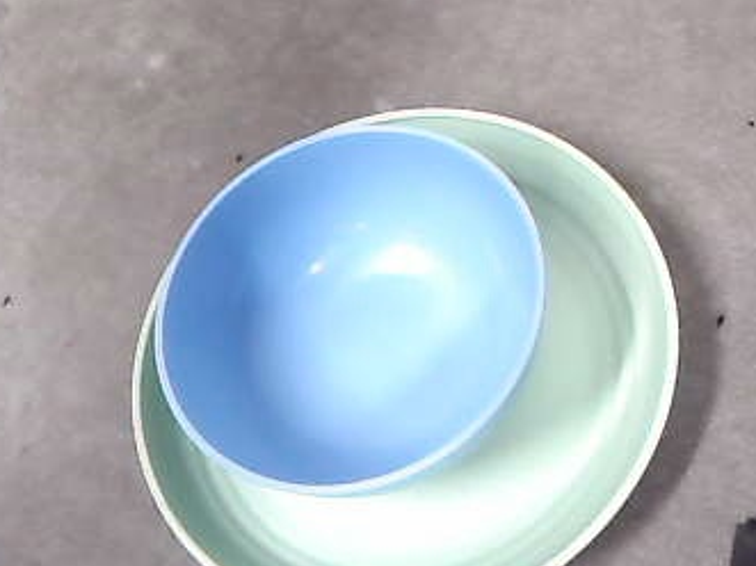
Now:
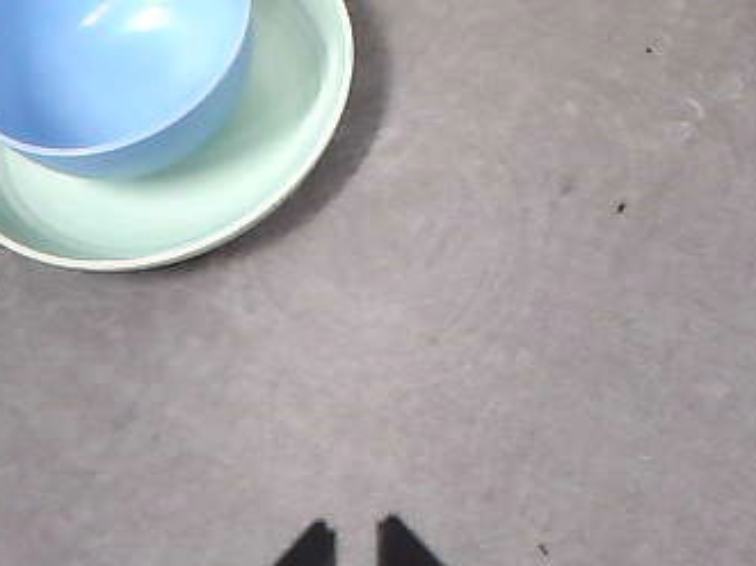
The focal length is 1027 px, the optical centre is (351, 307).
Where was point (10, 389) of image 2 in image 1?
[30, 536]
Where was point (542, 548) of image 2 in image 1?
out of view
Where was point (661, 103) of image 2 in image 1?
out of view
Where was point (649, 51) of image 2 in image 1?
[752, 124]
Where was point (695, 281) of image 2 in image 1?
out of view
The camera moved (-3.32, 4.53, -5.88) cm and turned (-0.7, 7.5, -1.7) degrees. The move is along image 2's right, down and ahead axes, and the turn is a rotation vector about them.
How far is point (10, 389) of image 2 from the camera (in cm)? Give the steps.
Same point in image 1: (30, 536)
Lens distortion: small
Without the rotation = (30, 536) rotated by (0.7, -7.5, 1.7) degrees = (-131, 522)
Disparity in x = -131 - 10 = -141 px
Pixels from centre = -131 - 351 = -482 px
Depth = (focal length * move right - pixels from centre * move ahead) / disparity = (1027 * (-3.32) - (-482) * (-5.88)) / (-141) = (-3409.64 - 2834.16) / (-141) = -6243.8 / (-141) = 44.3 cm
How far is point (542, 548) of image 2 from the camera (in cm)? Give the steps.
Same point in image 1: out of view, so can't triangulate
Depth ≈ 37.8 cm
